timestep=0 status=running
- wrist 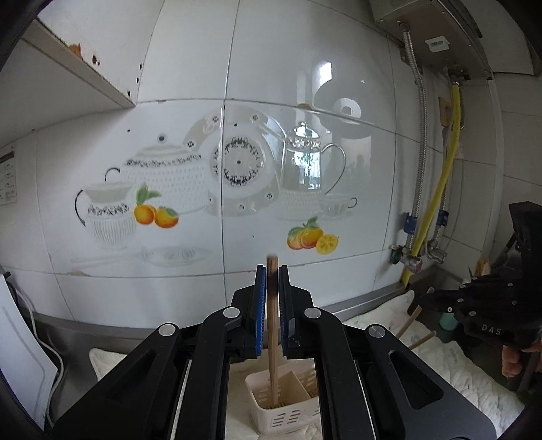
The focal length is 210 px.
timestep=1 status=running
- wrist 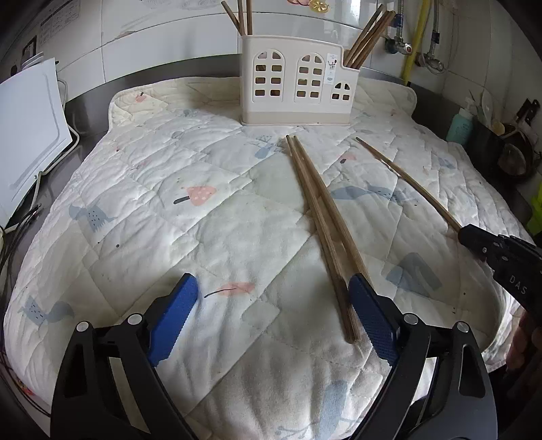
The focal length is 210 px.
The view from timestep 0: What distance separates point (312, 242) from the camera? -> 14in.
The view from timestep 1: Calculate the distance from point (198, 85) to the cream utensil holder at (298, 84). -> 9in.
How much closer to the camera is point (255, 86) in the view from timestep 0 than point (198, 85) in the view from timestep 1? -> 4in.
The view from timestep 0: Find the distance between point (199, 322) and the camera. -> 12in.
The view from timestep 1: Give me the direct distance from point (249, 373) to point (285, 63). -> 13in.
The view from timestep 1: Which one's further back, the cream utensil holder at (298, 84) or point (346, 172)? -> The cream utensil holder at (298, 84).
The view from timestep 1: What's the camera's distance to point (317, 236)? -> 6in.
